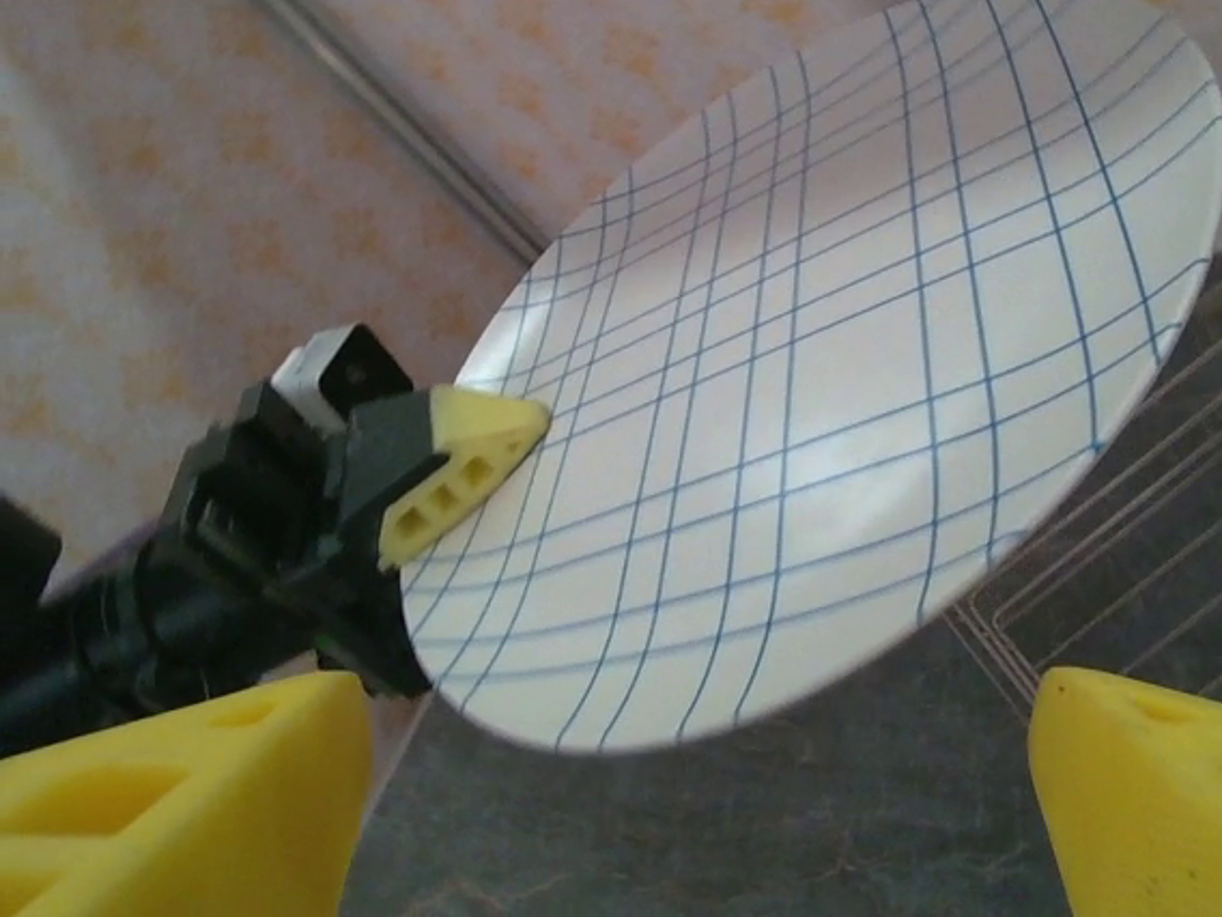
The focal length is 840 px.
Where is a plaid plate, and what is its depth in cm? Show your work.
Pixel: (840, 358)
Endpoints: (465, 713), (1163, 15)
Apparent size = √((1163 - 465)² + (713 - 15)²) = 987 px
True size ≈ 22.4 cm
Distance from the camera = focal length · true size / apparent size = 840 · 22.4 / 987 = 19.1 cm
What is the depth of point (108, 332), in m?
0.657
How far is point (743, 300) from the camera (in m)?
0.245
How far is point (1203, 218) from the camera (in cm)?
14.8
